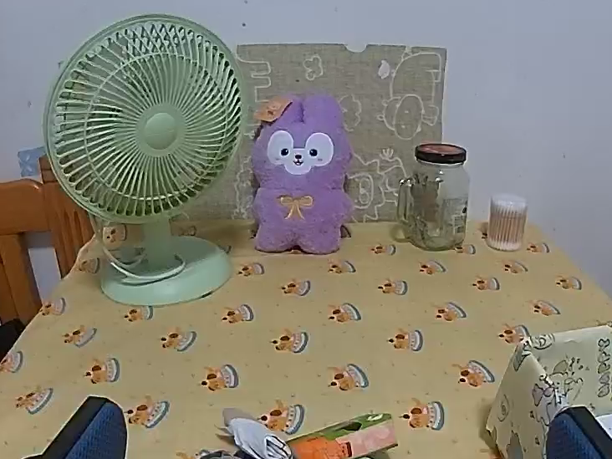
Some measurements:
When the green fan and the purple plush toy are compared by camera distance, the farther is the purple plush toy.
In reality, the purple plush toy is 12.3 centimetres wide.
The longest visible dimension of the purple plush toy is 21.7 centimetres.
